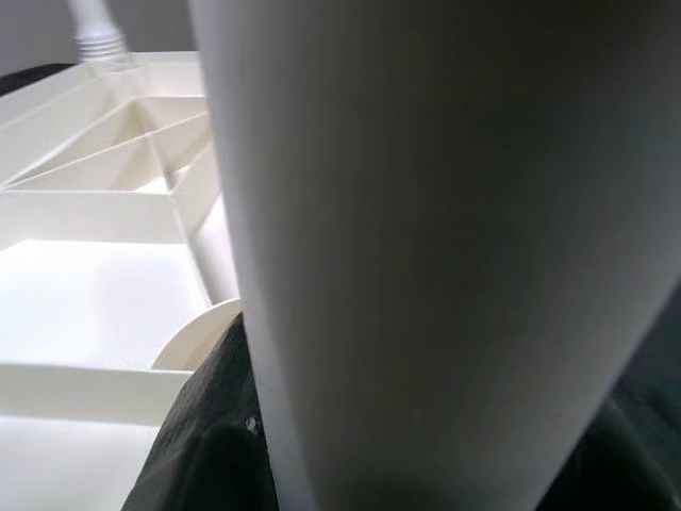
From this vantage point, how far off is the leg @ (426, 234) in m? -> 0.048
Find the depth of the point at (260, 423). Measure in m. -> 0.062
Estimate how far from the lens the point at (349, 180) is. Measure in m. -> 0.048
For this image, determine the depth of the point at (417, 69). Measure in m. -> 0.042
